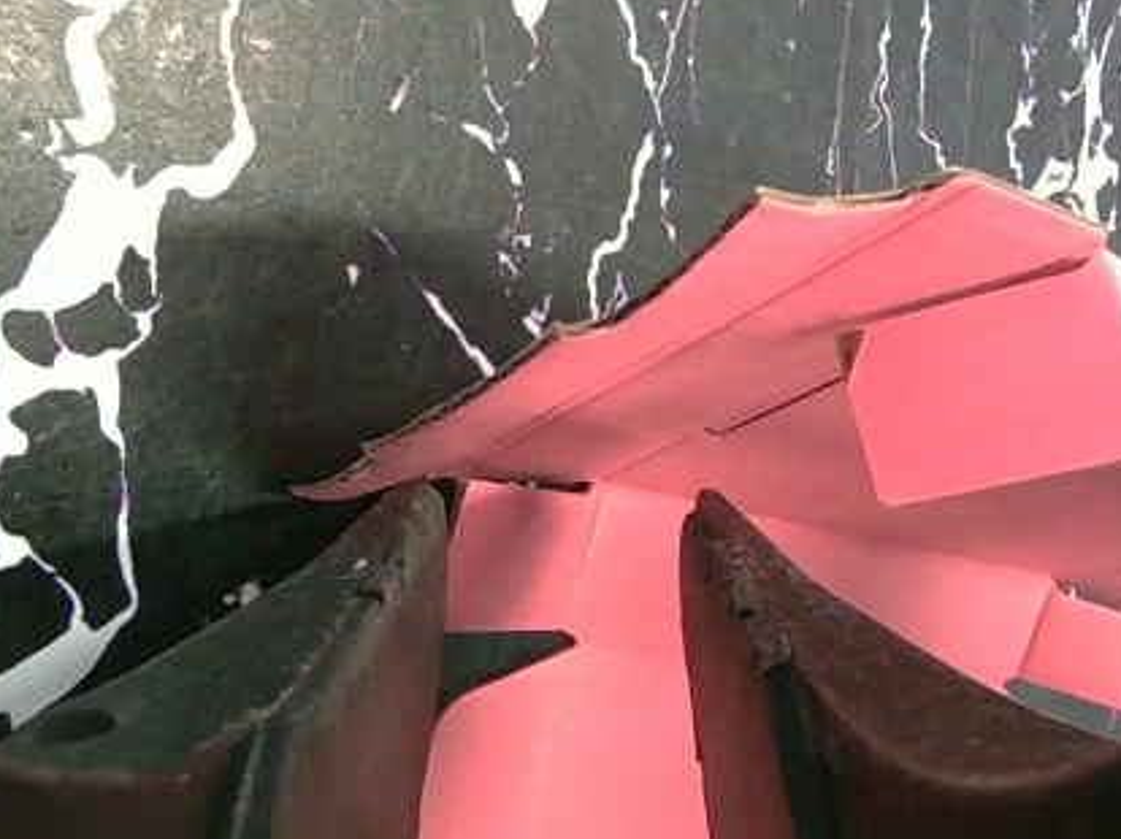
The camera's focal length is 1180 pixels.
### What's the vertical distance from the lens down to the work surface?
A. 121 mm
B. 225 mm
A

